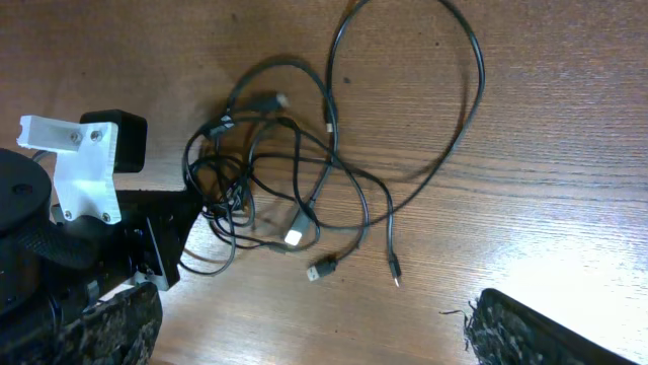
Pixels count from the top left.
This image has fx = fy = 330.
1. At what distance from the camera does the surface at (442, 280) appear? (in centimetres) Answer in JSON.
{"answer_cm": 29.3}
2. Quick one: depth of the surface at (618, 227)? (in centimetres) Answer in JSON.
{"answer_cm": 23.8}
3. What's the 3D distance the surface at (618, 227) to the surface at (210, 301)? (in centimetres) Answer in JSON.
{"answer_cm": 39.4}
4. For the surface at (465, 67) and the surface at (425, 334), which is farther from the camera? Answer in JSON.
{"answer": "surface at (425, 334)"}
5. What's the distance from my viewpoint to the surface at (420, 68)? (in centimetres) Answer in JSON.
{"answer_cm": 24.2}
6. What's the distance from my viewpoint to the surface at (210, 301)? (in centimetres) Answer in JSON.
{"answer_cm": 38.7}
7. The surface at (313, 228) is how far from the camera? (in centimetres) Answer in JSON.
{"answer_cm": 31.3}
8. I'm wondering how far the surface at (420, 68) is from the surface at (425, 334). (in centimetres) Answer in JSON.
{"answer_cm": 24.4}
